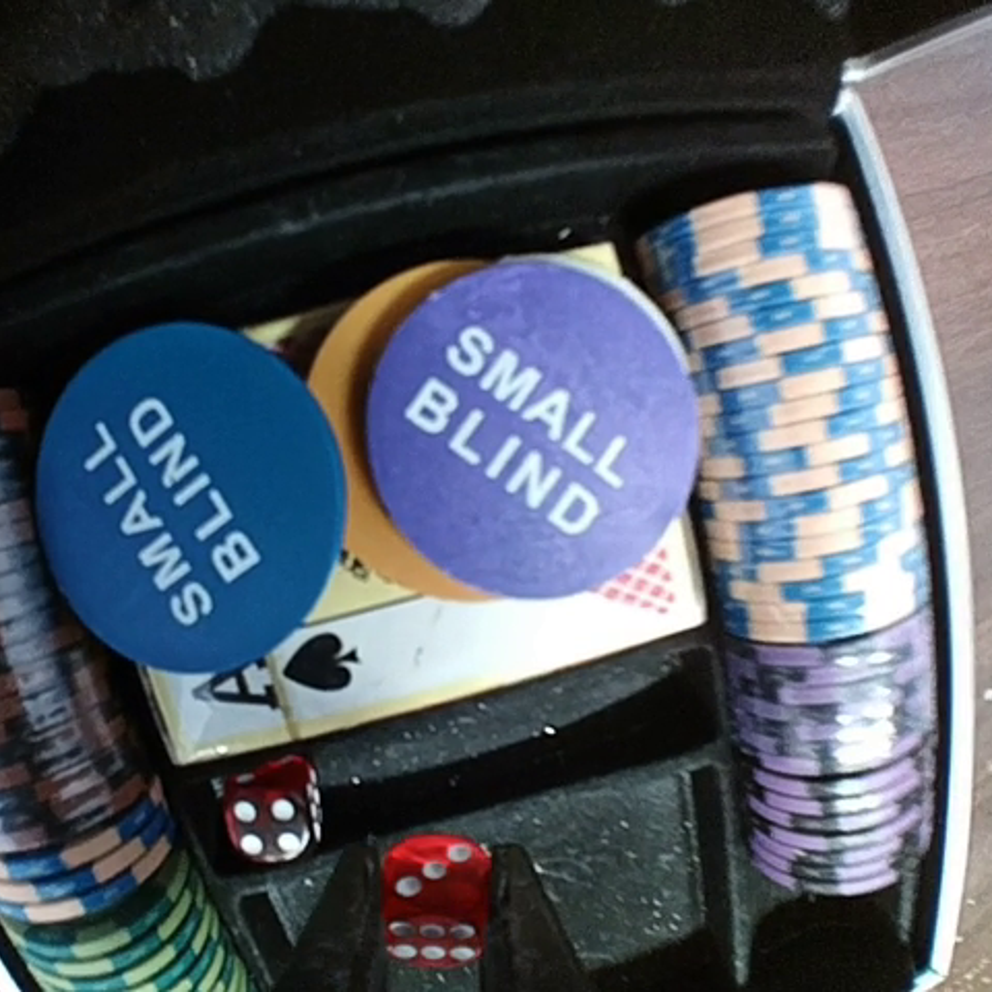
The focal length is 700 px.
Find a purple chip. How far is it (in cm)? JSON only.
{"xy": [530, 428], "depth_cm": 9.2}
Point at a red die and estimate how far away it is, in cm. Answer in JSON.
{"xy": [273, 804], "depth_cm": 11.2}
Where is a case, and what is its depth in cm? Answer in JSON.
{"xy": [370, 145], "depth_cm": 8.7}
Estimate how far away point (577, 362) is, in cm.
9.2
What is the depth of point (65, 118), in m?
0.076
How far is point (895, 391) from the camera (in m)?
0.092
